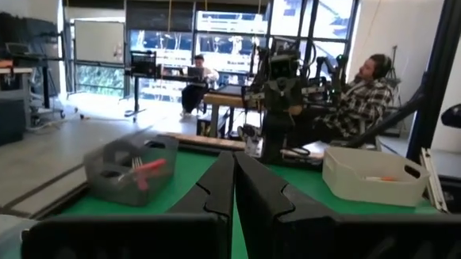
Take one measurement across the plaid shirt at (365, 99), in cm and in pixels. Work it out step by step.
Physical span ≈ 58.6 cm
Opposite edges: (339, 129), (384, 79)
Span in pixels = √((384 − 339)² + (129 − 79)²) = 67 px
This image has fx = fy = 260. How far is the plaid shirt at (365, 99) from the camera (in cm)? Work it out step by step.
Distance = focal length × physical span ÷ span in pixels = 260 × 58.6 ÷ 67 = 227.4 cm
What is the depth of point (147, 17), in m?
4.409
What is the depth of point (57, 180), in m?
2.197
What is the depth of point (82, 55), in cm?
470.6
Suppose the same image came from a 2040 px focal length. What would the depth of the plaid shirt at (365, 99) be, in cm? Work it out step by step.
Distance = focal length × physical span ÷ span in pixels = 2040 × 58.6 ÷ 67 = 1784.2 cm
